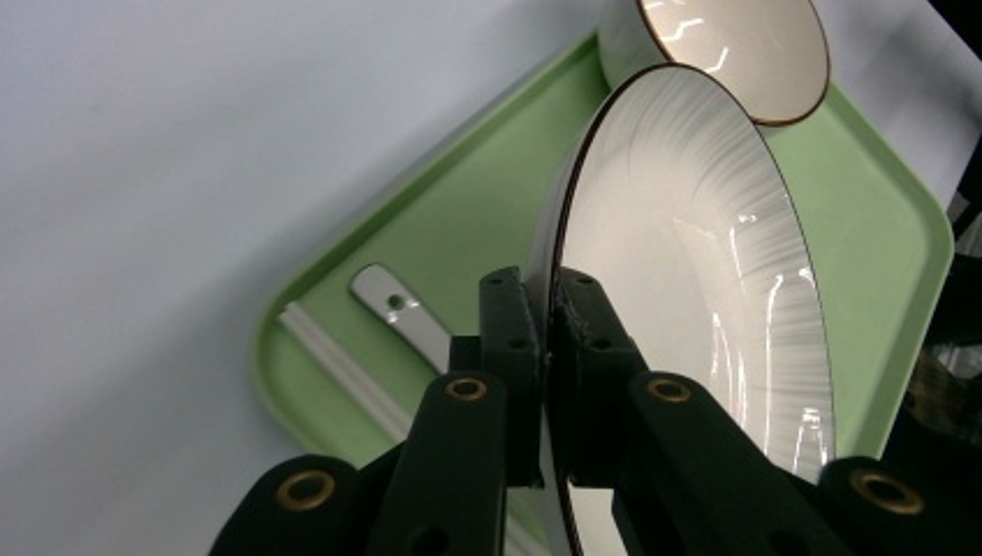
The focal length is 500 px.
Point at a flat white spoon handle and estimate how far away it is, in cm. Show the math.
Location: (399, 313)
Opposite edges: (394, 329), (419, 302)
Size in the image = sqrt((419 - 394)^2 + (329 - 302)^2) = 37 px
Actual size ≈ 1.5 cm
Depth = focal length * actual size / size in the image = 500 * 1.5 / 37 = 20.3 cm
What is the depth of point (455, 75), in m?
0.252
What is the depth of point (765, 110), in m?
0.242
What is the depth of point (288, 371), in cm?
18.5
